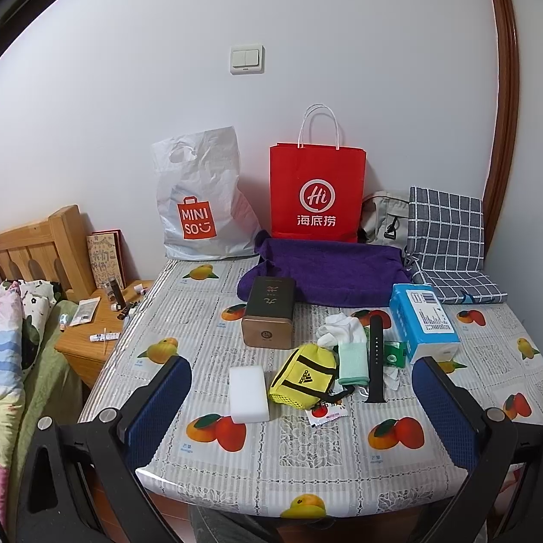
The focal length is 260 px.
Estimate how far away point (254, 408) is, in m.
0.308
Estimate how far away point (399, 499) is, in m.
0.229
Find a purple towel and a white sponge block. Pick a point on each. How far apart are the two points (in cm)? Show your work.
Purple towel: at (331, 274), depth ≈ 61.2 cm
White sponge block: at (248, 398), depth ≈ 31.8 cm
Offset in the image plane ≈ 22.1 cm
Depth offset = 61.2 − 31.8 = 29.4 cm
Straight-line distance = √(offset in the image plane² + depth offset²) = √(22.1² + 29.4²) = 36.8 cm
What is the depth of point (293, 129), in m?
0.626
